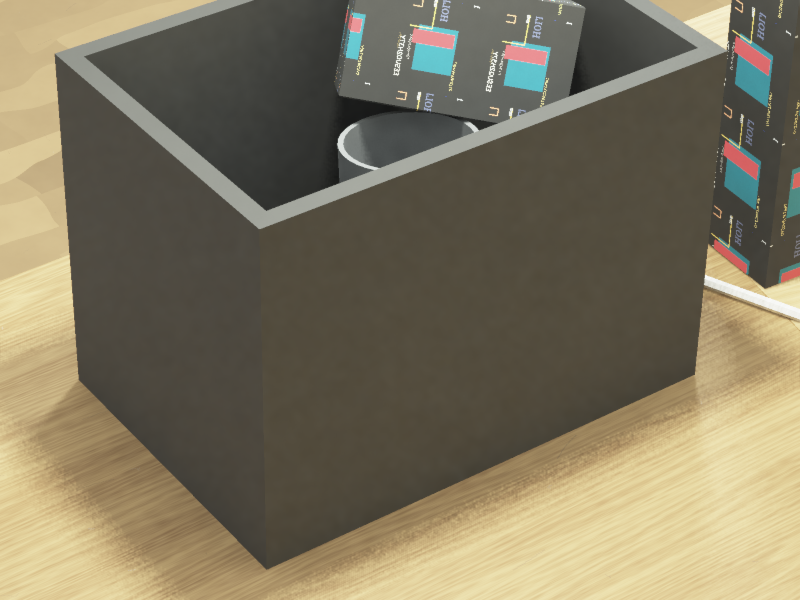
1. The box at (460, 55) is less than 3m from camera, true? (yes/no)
Yes.
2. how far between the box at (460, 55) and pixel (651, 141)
Roughly 0.11m.
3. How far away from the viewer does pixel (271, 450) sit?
Roughly 1.34m.
